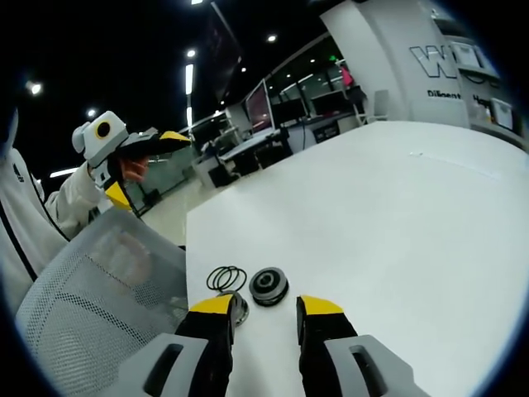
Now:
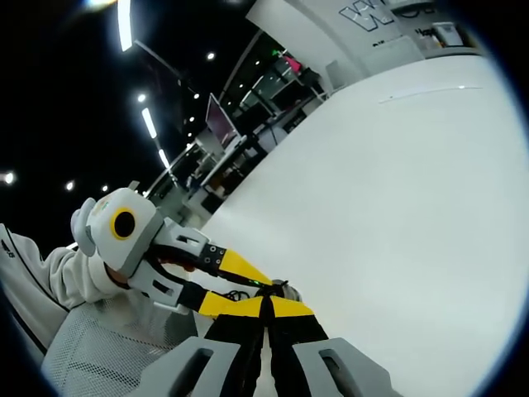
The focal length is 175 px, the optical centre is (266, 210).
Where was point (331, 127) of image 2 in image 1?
[357, 156]
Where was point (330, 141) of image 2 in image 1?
[352, 168]
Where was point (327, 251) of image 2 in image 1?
[317, 262]
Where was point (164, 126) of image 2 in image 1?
[202, 87]
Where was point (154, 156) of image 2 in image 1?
[181, 111]
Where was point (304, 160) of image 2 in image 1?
[324, 176]
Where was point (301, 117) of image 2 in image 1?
[333, 128]
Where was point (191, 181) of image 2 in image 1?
[207, 147]
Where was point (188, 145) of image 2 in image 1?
[217, 112]
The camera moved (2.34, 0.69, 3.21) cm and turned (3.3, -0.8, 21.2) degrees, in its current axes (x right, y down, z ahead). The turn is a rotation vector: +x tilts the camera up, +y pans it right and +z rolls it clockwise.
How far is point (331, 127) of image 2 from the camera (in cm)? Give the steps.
Same point in image 1: (357, 156)
Lens distortion: too large to triangulate
Estimated depth ~ 39.8 cm
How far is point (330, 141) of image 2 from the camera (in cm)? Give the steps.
Same point in image 1: (352, 168)
Lens distortion: too large to triangulate
Estimated depth ~ 33.8 cm
